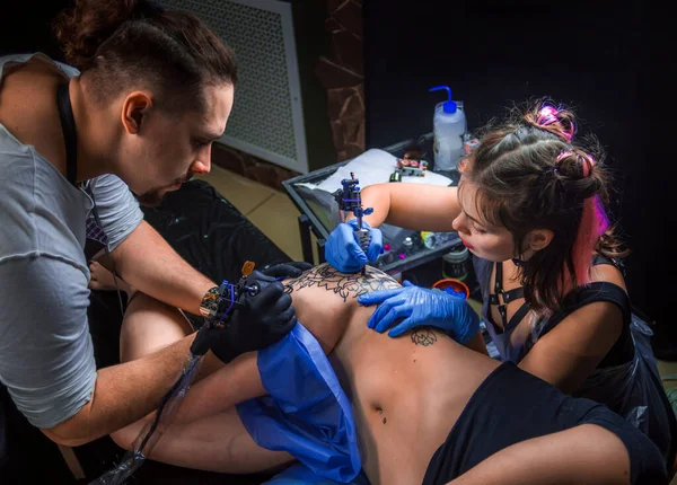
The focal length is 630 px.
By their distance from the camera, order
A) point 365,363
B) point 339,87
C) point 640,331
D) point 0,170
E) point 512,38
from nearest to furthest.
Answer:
point 0,170
point 365,363
point 640,331
point 512,38
point 339,87

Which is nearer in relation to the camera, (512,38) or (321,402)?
(321,402)

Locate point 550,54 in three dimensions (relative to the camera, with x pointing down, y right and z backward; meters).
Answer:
(-0.65, 0.74, -2.20)

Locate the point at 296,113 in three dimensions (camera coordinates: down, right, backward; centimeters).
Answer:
(-63, -21, -308)

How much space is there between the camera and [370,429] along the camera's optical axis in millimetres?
1489

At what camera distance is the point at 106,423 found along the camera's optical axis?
1.51 metres

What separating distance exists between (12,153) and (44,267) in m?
0.24

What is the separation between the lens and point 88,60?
4.48 feet

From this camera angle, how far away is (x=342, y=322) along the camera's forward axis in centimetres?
159

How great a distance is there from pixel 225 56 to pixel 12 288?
66cm

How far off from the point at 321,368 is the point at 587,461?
2.02ft

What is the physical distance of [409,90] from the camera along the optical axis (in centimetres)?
265

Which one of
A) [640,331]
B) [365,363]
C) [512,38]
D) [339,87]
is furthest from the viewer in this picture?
[339,87]

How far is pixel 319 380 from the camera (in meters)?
1.52

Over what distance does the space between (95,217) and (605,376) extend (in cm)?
146

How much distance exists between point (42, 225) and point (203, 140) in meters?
0.38

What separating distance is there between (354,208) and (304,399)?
20.0 inches

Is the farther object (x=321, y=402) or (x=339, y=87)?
(x=339, y=87)

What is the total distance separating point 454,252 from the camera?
2.46m

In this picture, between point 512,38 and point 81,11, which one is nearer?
point 81,11

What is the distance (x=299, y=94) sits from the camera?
301 centimetres

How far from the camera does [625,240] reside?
234 cm

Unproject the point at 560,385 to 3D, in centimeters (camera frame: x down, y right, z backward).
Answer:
(34, 53, -151)
